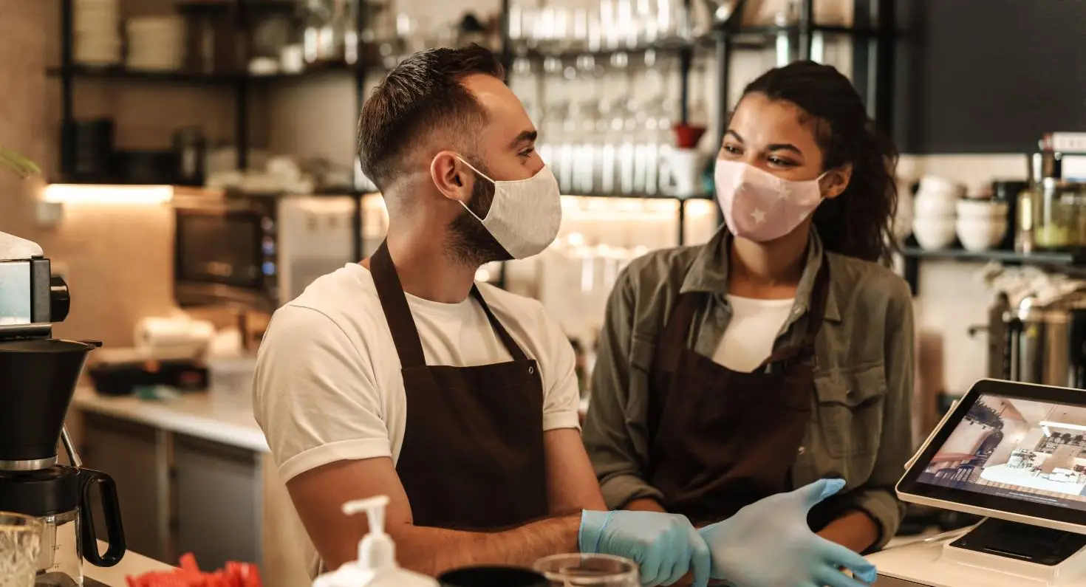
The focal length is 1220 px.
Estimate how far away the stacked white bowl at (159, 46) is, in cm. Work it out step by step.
Edges: (126, 42), (186, 42)
Physical span ≈ 25.1 cm
Apparent span = 186 - 126 = 60 px
Distance from the camera = focal length × physical span / apparent span = 1220 × 25.1 / 60 = 510.4 cm
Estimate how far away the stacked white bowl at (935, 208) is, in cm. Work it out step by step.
Edges: (942, 177), (928, 250)
Physical span ≈ 20.3 cm
Apparent span = √((942 - 928)² + (250 - 177)²) = 74 px
Distance from the camera = focal length × physical span / apparent span = 1220 × 20.3 / 74 = 334.7 cm
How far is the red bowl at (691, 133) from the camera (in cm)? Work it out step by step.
Edges: (672, 129), (706, 129)
Physical span ≈ 10.5 cm
Apparent span = 706 - 672 = 34 px
Distance from the camera = focal length × physical span / apparent span = 1220 × 10.5 / 34 = 376.8 cm
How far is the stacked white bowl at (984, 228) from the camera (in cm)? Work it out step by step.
Edges: (980, 199), (980, 252)
Physical span ≈ 13.9 cm
Apparent span = 252 - 199 = 53 px
Distance from the camera = focal length × physical span / apparent span = 1220 × 13.9 / 53 = 320.0 cm
